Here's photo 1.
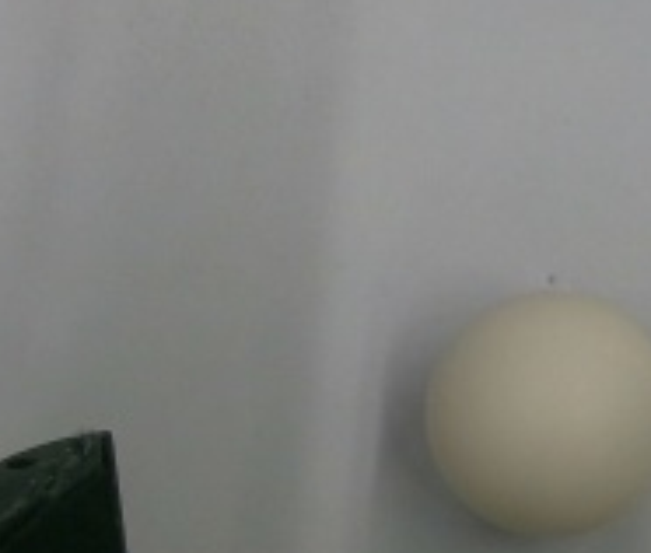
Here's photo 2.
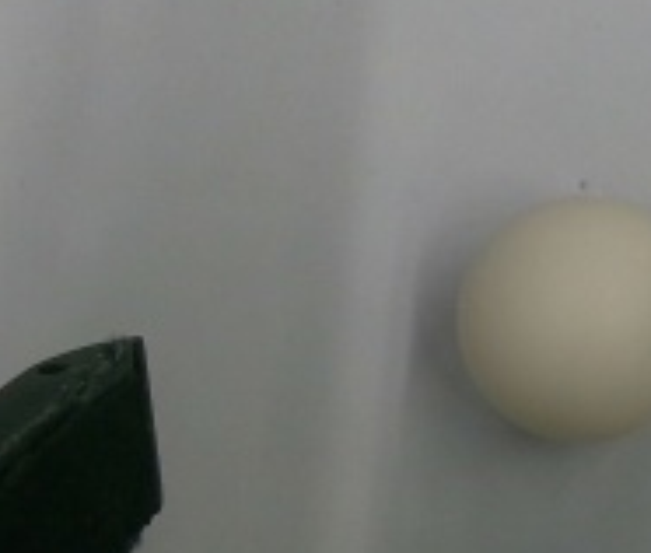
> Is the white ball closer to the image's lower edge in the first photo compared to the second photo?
yes
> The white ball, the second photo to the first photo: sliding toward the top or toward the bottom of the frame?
toward the bottom
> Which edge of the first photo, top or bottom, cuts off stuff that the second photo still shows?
bottom
